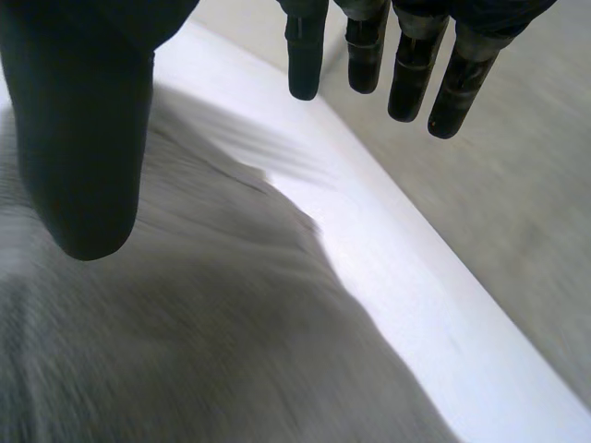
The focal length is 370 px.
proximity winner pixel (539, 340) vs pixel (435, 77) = pixel (539, 340)
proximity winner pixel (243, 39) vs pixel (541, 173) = pixel (541, 173)
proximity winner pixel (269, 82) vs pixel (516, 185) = pixel (516, 185)
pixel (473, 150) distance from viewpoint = 63 cm
